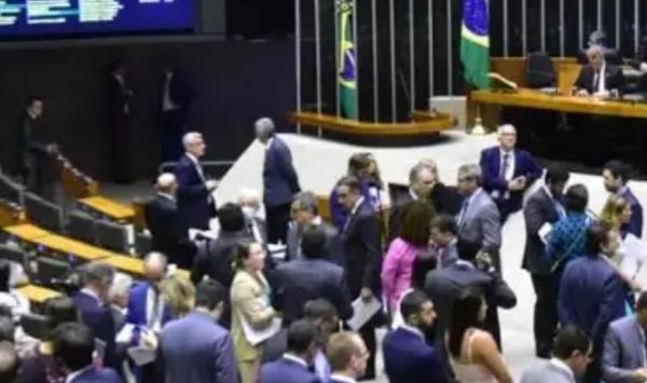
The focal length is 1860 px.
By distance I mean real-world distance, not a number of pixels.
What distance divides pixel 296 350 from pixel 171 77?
475 inches

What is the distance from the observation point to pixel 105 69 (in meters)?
20.1

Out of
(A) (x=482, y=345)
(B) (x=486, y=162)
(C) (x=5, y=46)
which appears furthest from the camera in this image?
(C) (x=5, y=46)

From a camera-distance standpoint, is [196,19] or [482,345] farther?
[196,19]

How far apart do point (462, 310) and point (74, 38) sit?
963cm

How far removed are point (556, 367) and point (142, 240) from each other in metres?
6.72

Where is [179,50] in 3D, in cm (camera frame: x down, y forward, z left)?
(-155, 2047, 158)

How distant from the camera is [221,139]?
2065cm

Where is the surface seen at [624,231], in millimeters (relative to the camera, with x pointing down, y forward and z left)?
(243, 11267, -1838)

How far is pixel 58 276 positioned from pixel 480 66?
20.1 feet

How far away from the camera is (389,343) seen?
843 cm

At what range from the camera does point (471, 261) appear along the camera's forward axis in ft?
32.3

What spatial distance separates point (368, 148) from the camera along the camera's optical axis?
724 inches

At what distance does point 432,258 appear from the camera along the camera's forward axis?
10456mm

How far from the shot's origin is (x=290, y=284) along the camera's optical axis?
9854 millimetres

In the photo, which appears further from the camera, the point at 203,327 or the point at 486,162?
the point at 486,162

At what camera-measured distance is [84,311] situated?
9.63 metres

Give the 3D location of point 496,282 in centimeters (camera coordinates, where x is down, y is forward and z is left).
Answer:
(49, 998, -93)

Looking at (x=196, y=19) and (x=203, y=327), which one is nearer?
(x=203, y=327)

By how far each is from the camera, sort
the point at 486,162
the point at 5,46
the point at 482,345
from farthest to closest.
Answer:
the point at 5,46 → the point at 486,162 → the point at 482,345

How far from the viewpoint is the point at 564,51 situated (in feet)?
63.0

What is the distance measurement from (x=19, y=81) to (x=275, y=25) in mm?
2765

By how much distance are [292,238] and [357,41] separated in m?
8.02
